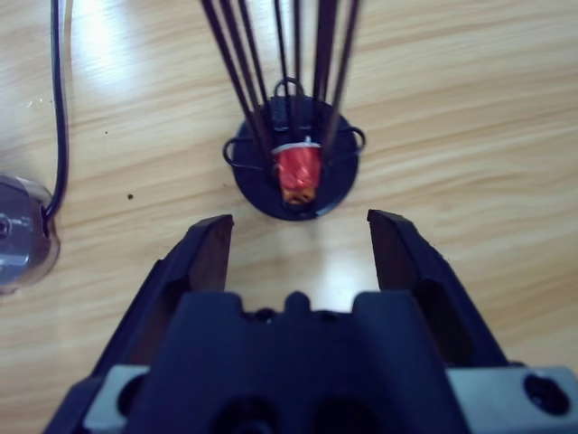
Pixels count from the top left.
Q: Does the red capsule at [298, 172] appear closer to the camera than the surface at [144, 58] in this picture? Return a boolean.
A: True
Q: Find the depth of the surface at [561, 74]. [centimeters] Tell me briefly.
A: The surface at [561, 74] sits 24.5 centimeters from the camera.
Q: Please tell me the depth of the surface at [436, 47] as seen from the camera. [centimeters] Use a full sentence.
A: The distance between the lens and the surface at [436, 47] is 24.8 centimeters.
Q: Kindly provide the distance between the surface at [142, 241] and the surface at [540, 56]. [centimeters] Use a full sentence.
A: The segment joining the surface at [142, 241] and the surface at [540, 56] has a length of 40.7 centimeters.
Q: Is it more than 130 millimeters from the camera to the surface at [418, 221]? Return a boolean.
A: True
